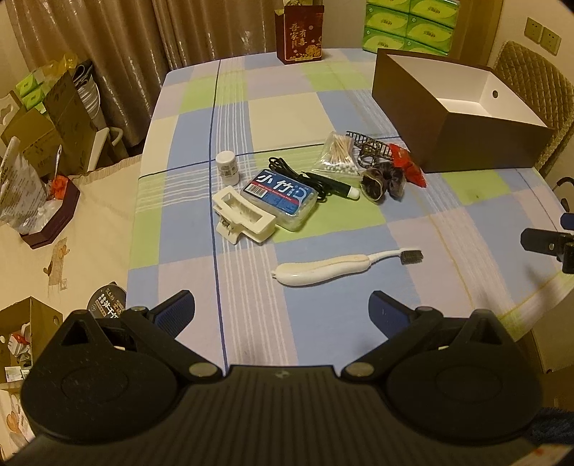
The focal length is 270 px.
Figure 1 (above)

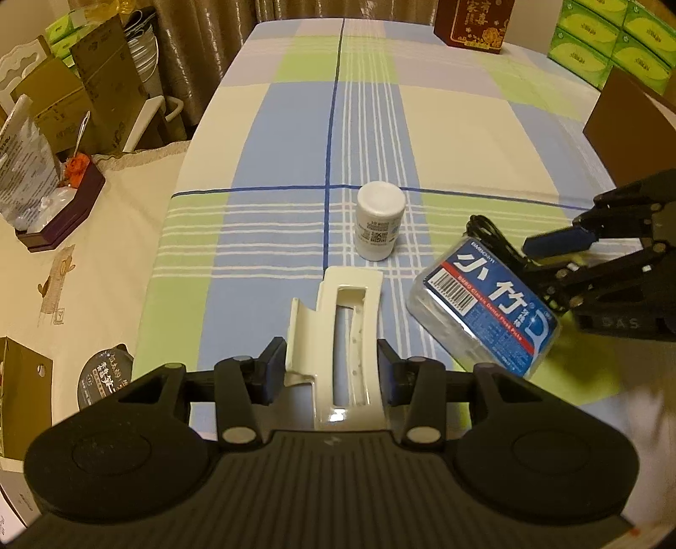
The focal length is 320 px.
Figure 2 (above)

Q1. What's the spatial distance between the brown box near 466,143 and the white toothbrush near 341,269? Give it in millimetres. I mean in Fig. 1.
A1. approx 281 millimetres

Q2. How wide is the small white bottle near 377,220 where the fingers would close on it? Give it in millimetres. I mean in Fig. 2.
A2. I'd say 26 millimetres.

